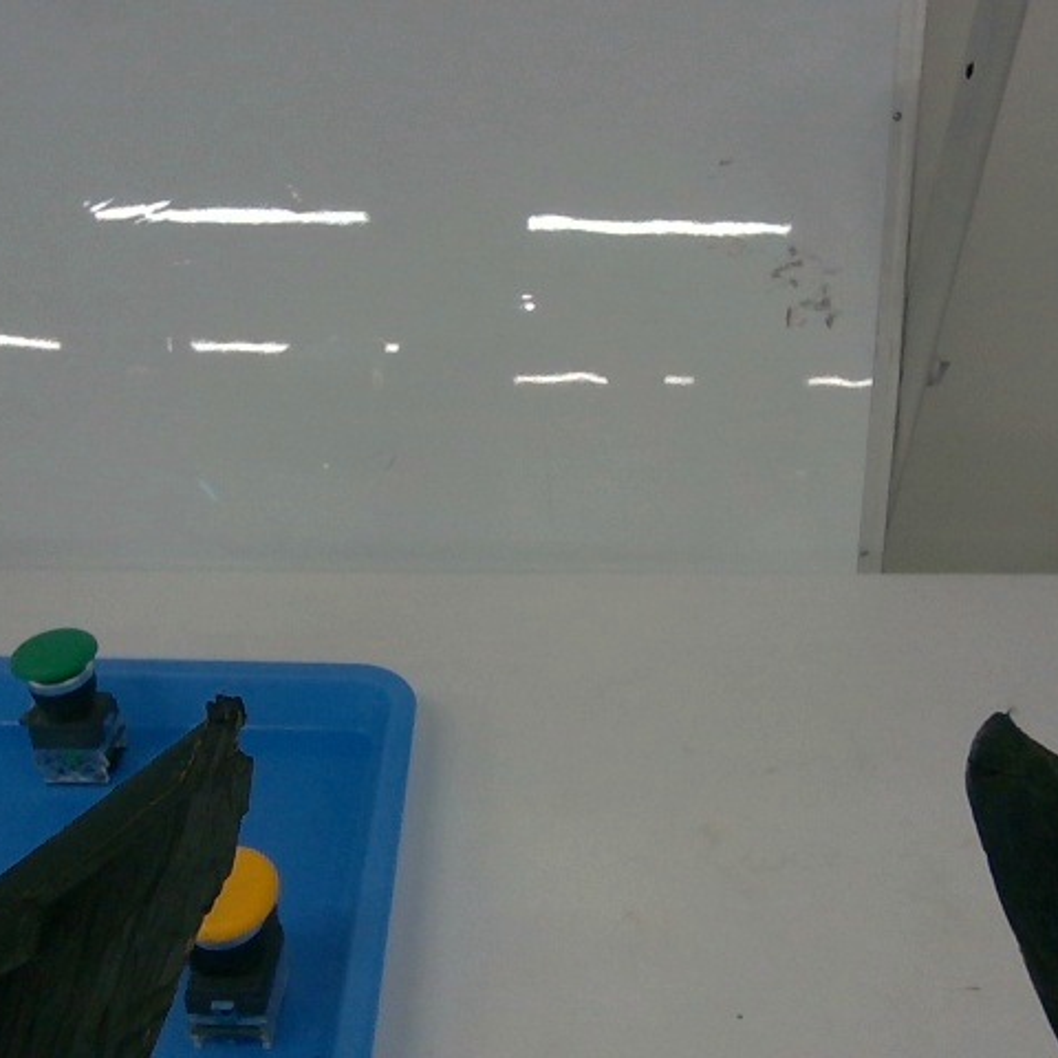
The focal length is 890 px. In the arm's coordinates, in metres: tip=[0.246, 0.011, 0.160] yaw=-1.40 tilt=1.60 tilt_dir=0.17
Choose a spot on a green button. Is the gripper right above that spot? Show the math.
Green button: at (58, 664)
Spot straight below the gripper: below the picture
Offset right in the picture ≈ -0.229 m
Offset up in the picture ≈ 0.256 m
Picture right, in the arm's axes = (cos(yaw), sin(yaw)) = (cos(-1.40), sin(-1.40)) = (0.170, -0.985)
Picture up, in the arm's axes = (-sin(yaw), cos(yaw)) = (0.985, 0.170)
Move = offset right · picture right + offset up · picture up = -0.229 · (0.170, -0.985) + 0.256 · (0.985, 0.170) = (0.213, 0.269) m
New position = tip + move = (0.246, 0.011) + (0.213, 0.269) = (0.459, 0.280) m
Length of the move = √(0.213² + 0.269²) = 0.343 m
Lined up (within 0.02 m)? 0.343 ≥ 0.02, so no
